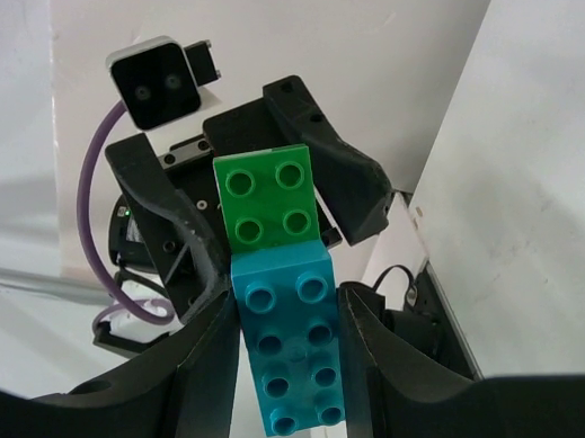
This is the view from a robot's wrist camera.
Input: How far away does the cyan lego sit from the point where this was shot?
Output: 14.3 cm.
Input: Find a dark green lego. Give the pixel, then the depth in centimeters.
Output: [271, 198], 14.9 cm
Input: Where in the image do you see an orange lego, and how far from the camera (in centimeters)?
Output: No orange lego in this image.
